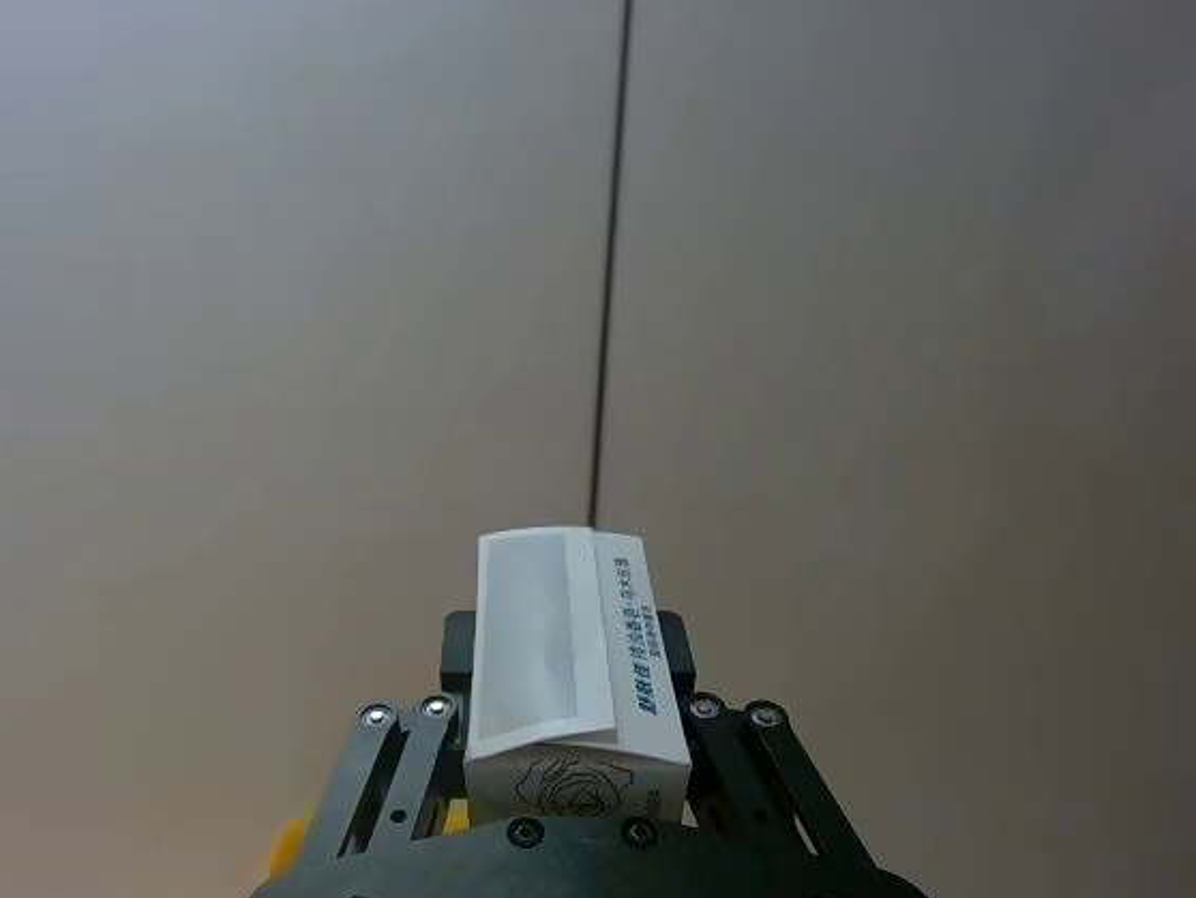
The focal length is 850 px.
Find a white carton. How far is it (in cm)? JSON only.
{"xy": [575, 723], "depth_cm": 13.2}
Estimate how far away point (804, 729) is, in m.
0.455
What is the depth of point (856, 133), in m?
0.420
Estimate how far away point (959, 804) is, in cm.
47.1
